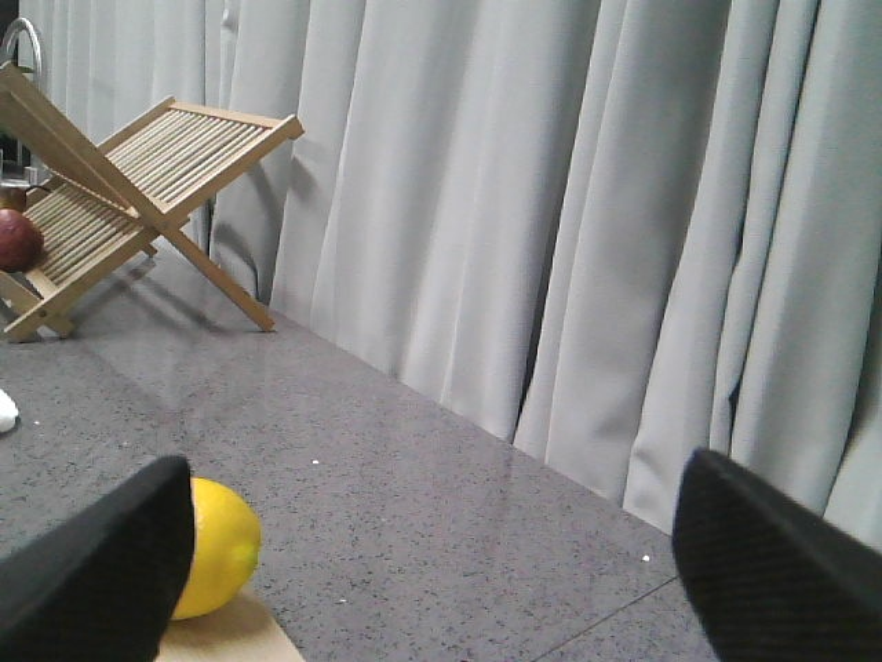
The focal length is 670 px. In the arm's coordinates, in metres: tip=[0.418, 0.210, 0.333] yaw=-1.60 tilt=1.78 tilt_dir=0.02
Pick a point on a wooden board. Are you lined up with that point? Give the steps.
Wooden board: at (240, 633)
Spot straight below the gripper: below the image
Gap right in the image ~ -0.074 m
Gap up in the image ~ 0.195 m
Image right, in the arm's axes = (cos(yaw), sin(yaw)) = (cos(-1.60), sin(-1.60)) = (-0.029, -1.000)
Image up, in the arm's axes = (-sin(yaw), cos(yaw)) = (1.000, -0.029)
Move = gap right * image right + gap up * image up = -0.074 * (-0.029, -1.000) + 0.195 * (1.000, -0.029) = (0.197, 0.068) m
Goal = tip + move = (0.418, 0.210) + (0.197, 0.068) = (0.615, 0.278) m
Length of the move = sqrt(0.197**2 + 0.068**2) = 0.208 m
Lined up (within 0.02 m)? 0.208 >= 0.02, so no
